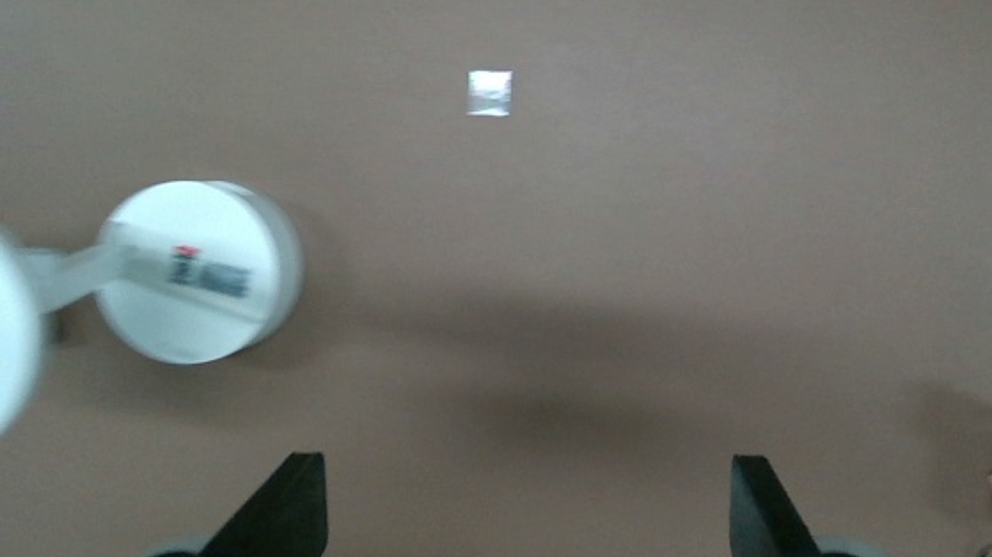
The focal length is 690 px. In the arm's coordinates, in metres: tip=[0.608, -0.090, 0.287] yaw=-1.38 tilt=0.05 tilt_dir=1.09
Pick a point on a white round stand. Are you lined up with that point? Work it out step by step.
White round stand: pixel (190, 272)
Where the gripper would land: (576, 278)
Offset right in the image ≈ -0.249 m
Offset up in the image ≈ 0.010 m
Image right, in the arm's axes = (cos(yaw), sin(yaw)) = (cos(-1.38), sin(-1.38)) = (0.190, -0.982)
Image up, in the arm's axes = (-sin(yaw), cos(yaw)) = (0.982, 0.190)
Move = offset right * image right + offset up * image up = -0.249 * (0.190, -0.982) + 0.010 * (0.982, 0.190) = (-0.037, 0.246) m
Goal = tip + move = (0.608, -0.090) + (-0.037, 0.246) = (0.571, 0.156) m
Distance to move = sqrt((-0.037)^2 + 0.246^2) = 0.249 m
Lined up (within 0.02 m)? 0.249 >= 0.02, so no
